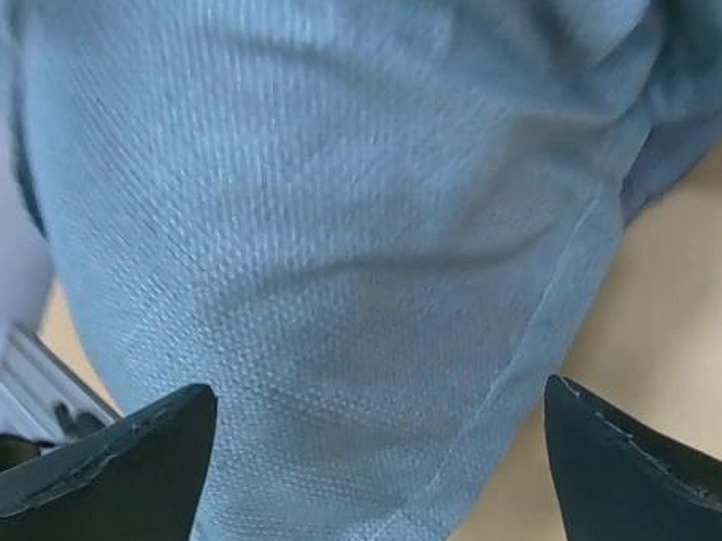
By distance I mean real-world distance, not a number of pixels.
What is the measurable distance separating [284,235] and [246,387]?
0.136ft

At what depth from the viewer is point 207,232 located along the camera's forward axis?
0.148 m

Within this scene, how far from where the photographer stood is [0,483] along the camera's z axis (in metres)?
0.089

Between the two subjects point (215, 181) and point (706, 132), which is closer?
point (215, 181)

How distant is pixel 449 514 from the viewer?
0.194 meters

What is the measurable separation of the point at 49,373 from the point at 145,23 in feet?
1.957

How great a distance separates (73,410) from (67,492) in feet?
1.910

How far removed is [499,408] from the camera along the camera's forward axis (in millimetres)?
195

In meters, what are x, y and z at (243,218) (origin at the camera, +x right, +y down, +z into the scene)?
(-0.027, -0.012, 0.146)

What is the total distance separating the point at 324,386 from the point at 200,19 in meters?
0.091

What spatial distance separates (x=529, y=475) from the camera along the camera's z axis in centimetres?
30.6

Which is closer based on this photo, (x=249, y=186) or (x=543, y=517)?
(x=249, y=186)

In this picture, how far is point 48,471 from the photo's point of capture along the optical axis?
9.2 centimetres

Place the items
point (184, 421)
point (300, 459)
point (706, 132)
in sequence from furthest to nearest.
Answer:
1. point (706, 132)
2. point (300, 459)
3. point (184, 421)

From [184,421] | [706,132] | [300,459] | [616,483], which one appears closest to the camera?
[616,483]

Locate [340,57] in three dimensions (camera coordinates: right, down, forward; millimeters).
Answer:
(-4, -45, 138)

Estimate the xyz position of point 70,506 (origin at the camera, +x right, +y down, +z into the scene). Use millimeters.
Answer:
(-39, 32, 85)

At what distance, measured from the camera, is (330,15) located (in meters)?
0.135

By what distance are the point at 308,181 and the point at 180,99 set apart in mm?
33

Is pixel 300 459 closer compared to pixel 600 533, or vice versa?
pixel 600 533

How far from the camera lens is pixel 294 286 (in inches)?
5.97

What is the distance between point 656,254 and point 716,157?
1.94 inches

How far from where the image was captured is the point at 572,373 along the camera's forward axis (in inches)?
11.85
